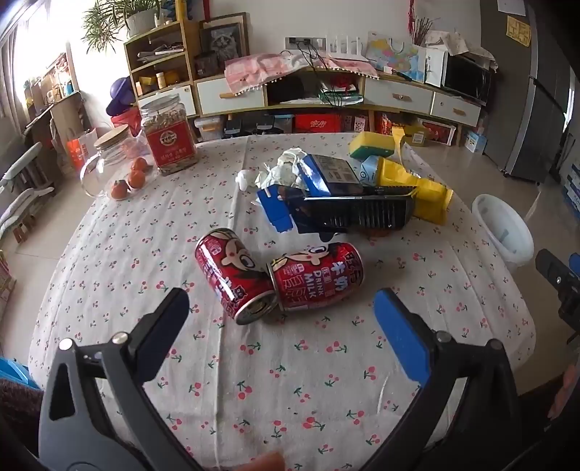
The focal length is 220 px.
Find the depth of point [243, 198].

Around 33 centimeters.

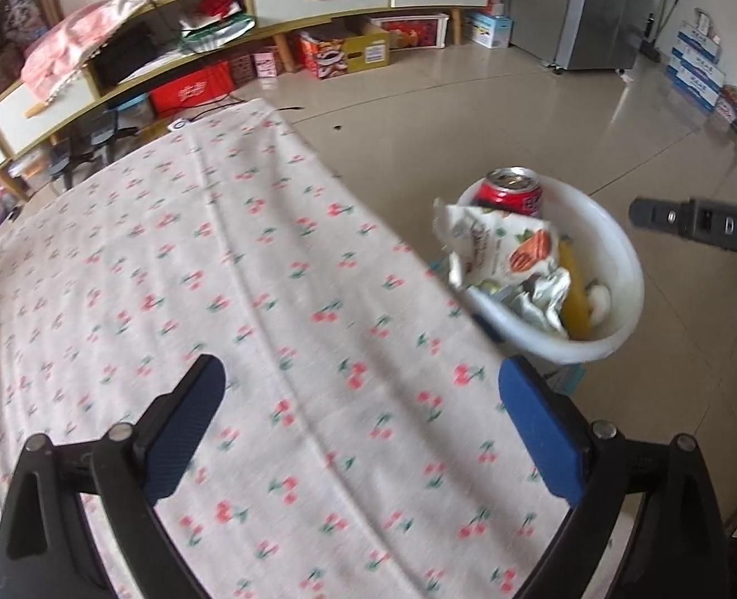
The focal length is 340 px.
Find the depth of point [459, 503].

Around 15 centimeters.

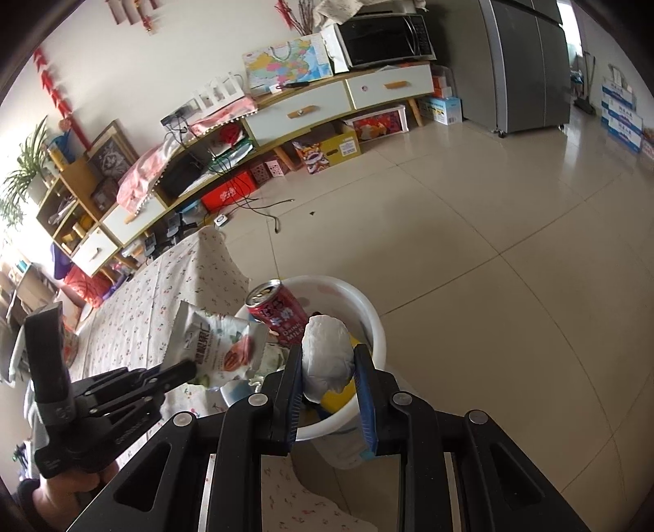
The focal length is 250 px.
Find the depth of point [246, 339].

Around 20 centimeters.

